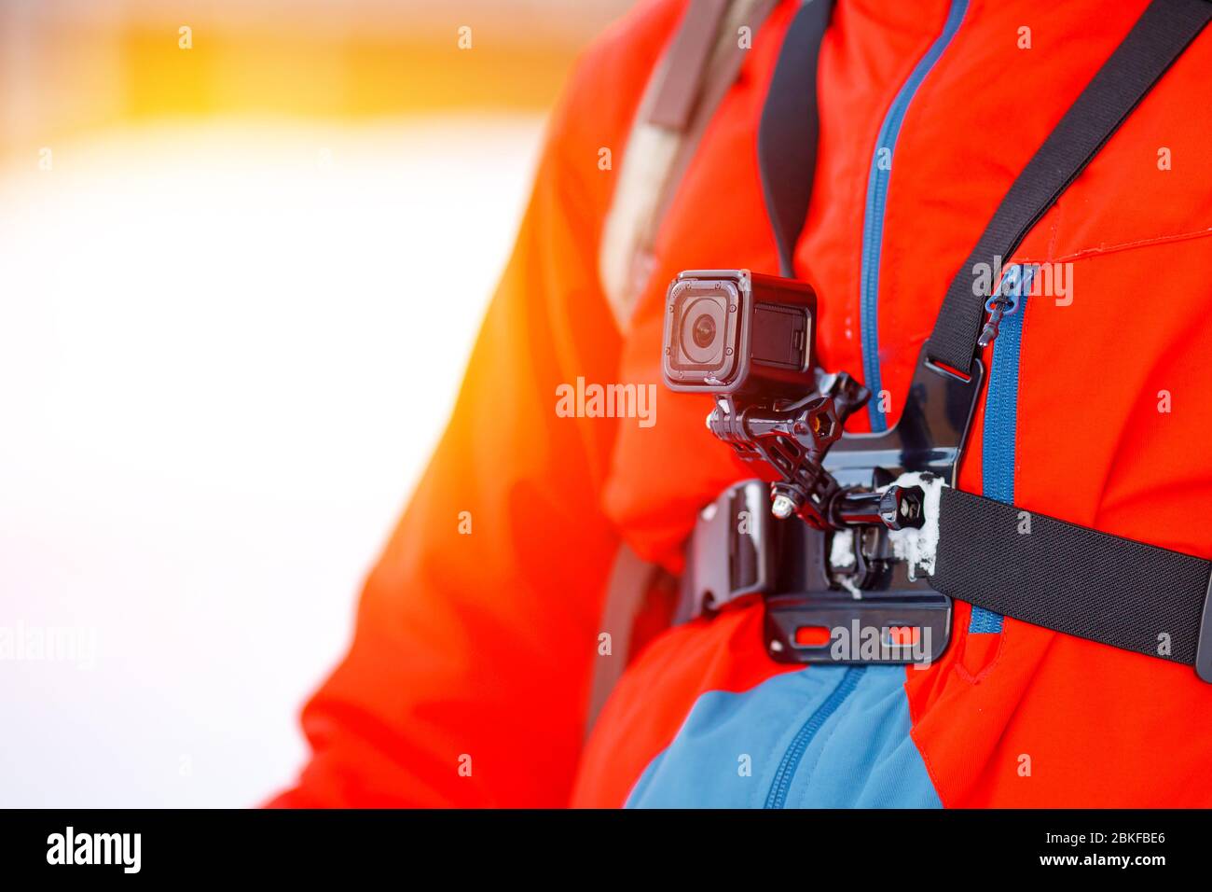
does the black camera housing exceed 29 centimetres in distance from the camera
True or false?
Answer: true
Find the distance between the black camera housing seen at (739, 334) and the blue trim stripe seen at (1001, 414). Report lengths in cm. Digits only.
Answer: 8.6
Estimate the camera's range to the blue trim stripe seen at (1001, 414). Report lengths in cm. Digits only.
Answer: 53.2
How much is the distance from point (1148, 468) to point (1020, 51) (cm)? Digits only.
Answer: 14.3
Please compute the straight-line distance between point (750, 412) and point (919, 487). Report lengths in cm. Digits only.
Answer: 6.0
